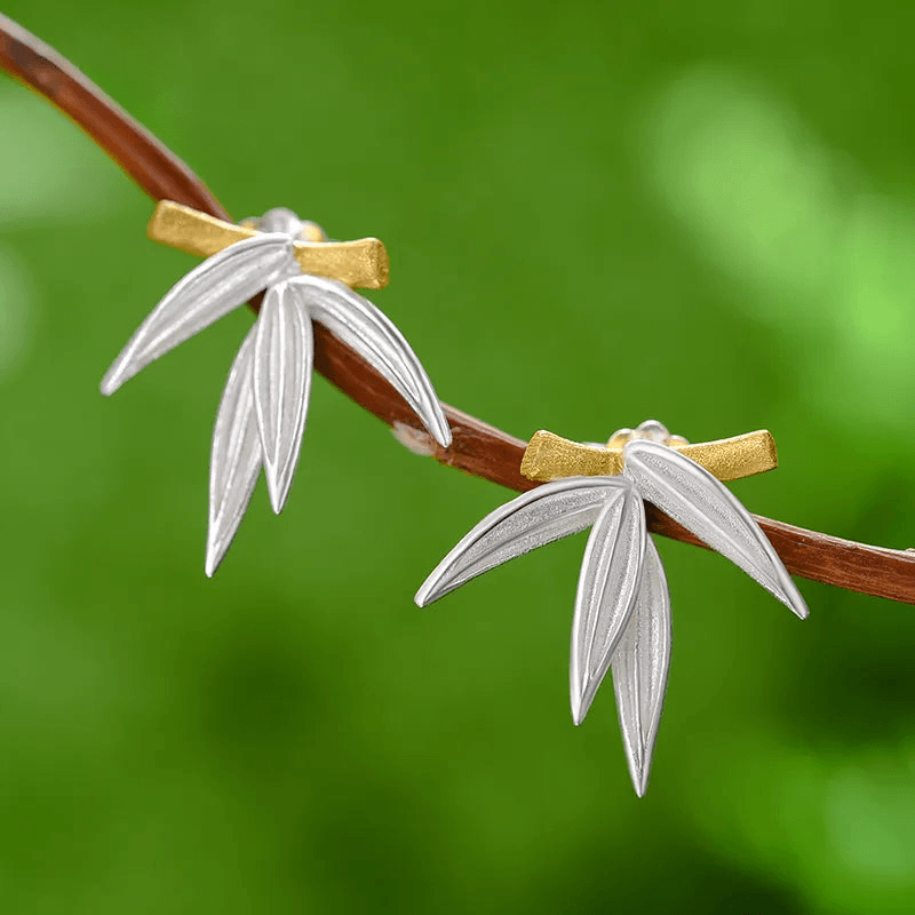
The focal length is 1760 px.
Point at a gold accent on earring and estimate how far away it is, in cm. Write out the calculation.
Location: (609, 460)
Edges: (522, 460), (776, 455)
Size in pixels = √((776 − 522)² + (460 − 455)²) = 254 px
Actual size ≈ 1.4 cm
Distance = focal length × actual size ÷ size in pixels = 1760 × 1.4 ÷ 254 = 9.7 cm
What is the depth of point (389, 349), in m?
0.09
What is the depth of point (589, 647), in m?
0.09
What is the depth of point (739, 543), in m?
0.09
